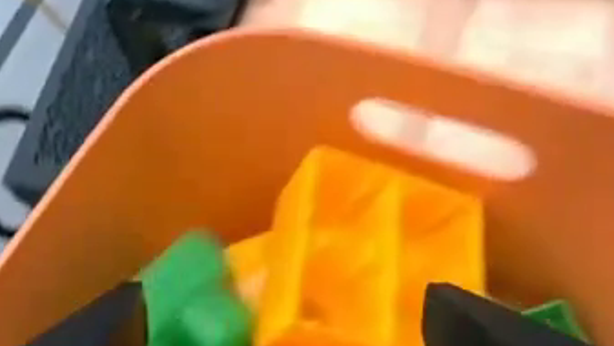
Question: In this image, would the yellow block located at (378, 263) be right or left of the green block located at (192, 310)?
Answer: Right.

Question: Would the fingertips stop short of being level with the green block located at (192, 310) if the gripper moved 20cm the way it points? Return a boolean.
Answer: False

